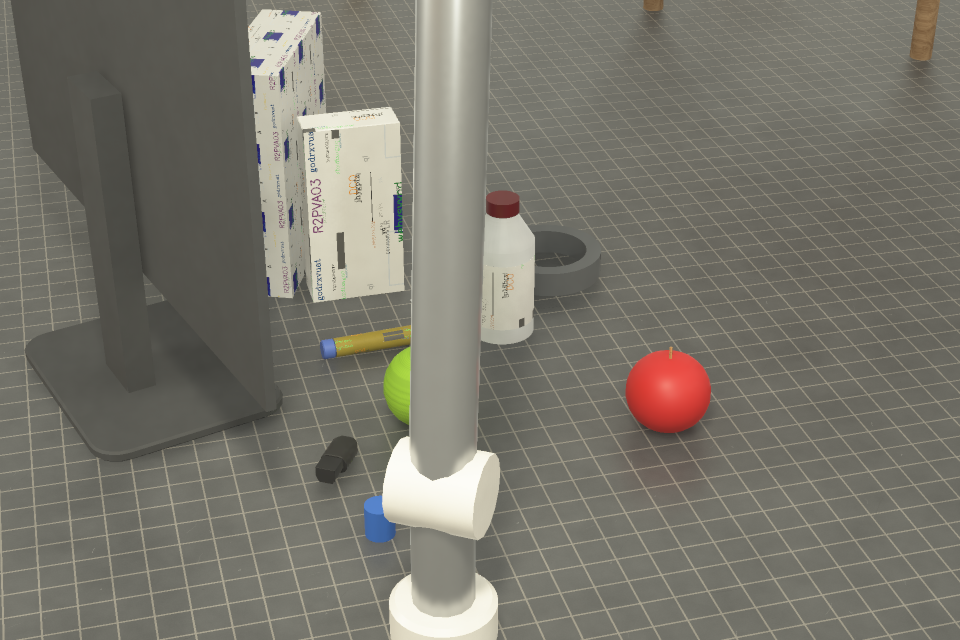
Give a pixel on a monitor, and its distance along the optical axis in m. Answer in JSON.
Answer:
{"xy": [154, 216], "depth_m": 1.275}

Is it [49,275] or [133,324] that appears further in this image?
[49,275]

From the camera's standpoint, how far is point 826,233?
166.6 cm

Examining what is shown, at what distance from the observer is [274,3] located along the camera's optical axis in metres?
2.278

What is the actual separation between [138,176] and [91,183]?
0.051 metres

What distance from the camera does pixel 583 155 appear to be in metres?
1.833

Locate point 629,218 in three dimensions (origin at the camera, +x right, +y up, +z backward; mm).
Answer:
(157, 107, -1696)

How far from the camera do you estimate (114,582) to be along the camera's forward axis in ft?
3.881

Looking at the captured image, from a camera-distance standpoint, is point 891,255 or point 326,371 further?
point 891,255

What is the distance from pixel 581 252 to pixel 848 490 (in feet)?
1.402

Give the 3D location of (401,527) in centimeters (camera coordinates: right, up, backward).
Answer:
(-6.0, -15.9, -124.0)

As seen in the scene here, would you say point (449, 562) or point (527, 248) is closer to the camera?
point (449, 562)

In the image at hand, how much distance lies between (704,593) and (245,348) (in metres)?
0.377

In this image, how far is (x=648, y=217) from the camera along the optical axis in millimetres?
1698

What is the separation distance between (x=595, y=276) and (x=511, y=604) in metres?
0.487

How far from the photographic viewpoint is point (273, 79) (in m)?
1.435

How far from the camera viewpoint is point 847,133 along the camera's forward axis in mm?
1887

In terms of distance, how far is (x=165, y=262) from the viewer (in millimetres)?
1282

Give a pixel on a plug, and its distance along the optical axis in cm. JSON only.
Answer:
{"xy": [336, 459], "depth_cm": 129.1}
